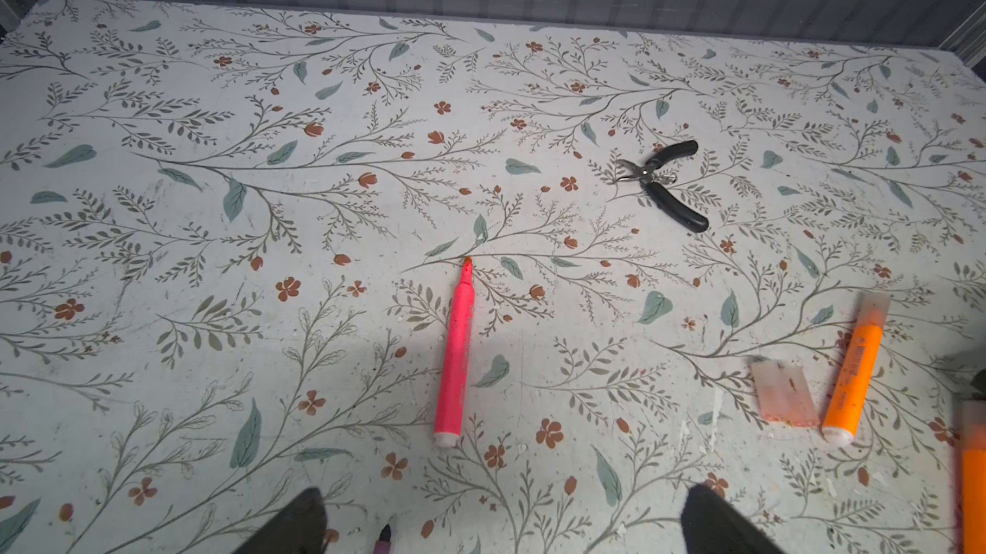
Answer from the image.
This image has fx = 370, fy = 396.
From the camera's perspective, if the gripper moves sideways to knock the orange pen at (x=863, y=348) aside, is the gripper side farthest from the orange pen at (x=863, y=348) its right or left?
Left
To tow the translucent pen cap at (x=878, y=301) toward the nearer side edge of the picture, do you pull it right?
Yes
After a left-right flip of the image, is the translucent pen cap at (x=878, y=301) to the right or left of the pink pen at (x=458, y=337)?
Left
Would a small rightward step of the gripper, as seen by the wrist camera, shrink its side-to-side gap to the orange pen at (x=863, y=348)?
Yes
